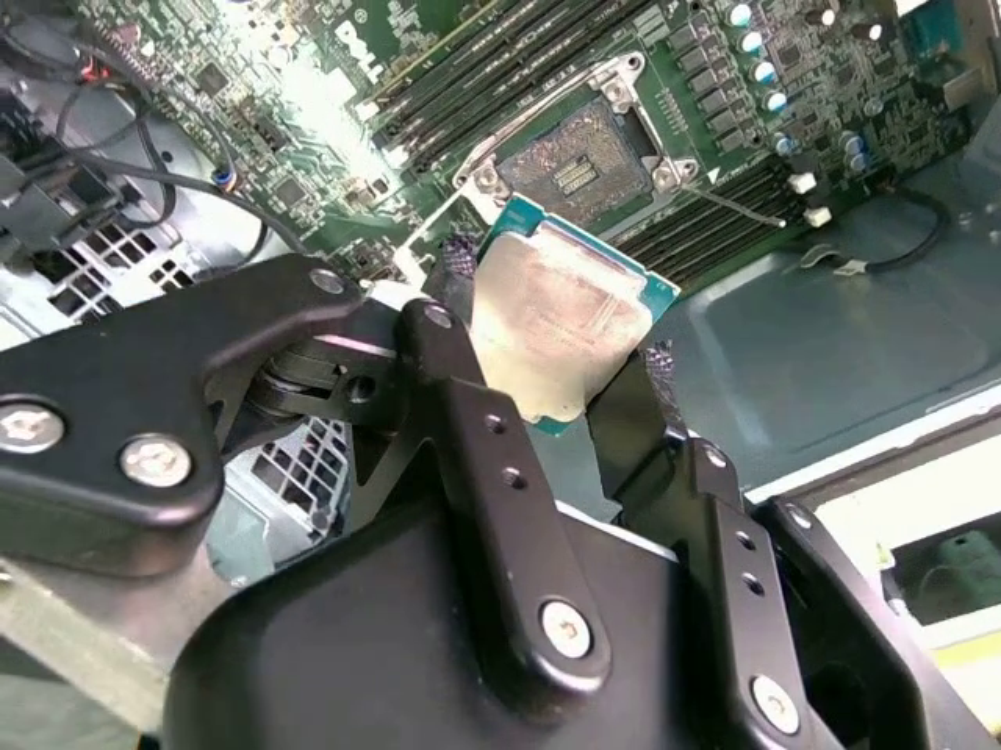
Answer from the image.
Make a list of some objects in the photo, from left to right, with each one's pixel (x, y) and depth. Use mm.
black cable: [111, 60]; 271 mm
black cable: [143, 111]; 286 mm
black cable: [169, 191]; 298 mm
black cable: [277, 227]; 310 mm
black RAM slot: [399, 103]; 277 mm
black RAM slot: [430, 147]; 291 mm
black RAM slot: [485, 80]; 274 mm
metal CPU socket: [585, 167]; 296 mm
green motherboard: [698, 138]; 288 mm
black RAM slot: [759, 233]; 311 mm
black cable: [943, 219]; 255 mm

